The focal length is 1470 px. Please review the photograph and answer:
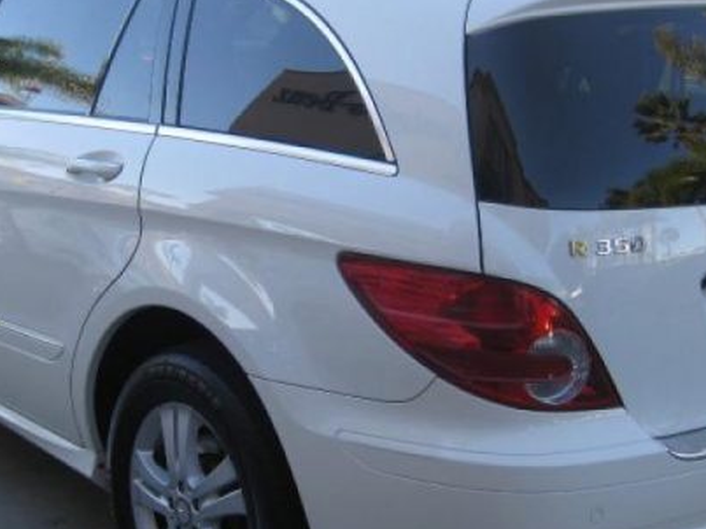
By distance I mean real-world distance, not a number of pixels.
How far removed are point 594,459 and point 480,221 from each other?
53 cm

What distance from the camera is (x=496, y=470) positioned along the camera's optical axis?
2.93 m

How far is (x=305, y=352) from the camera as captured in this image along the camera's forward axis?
316 centimetres

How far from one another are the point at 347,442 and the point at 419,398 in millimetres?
194

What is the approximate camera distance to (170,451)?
11.9 ft

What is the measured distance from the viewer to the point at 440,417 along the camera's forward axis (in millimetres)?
2995

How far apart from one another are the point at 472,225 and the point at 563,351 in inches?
12.5

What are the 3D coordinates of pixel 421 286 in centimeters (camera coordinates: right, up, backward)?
(14, -4, -302)

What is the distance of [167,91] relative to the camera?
379 centimetres

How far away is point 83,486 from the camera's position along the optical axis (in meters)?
4.83

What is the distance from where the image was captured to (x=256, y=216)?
331 centimetres

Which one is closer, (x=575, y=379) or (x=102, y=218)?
(x=575, y=379)

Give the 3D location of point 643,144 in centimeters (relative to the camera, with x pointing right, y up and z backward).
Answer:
(63, 26, -319)

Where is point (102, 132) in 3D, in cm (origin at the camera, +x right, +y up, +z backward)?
(-67, 35, -390)

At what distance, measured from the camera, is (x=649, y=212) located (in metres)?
3.11

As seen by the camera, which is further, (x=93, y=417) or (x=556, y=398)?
(x=93, y=417)

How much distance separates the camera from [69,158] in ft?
12.9

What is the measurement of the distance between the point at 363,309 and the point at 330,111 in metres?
0.52

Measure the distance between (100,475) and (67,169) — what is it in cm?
84

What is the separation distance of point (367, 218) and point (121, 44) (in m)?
1.24
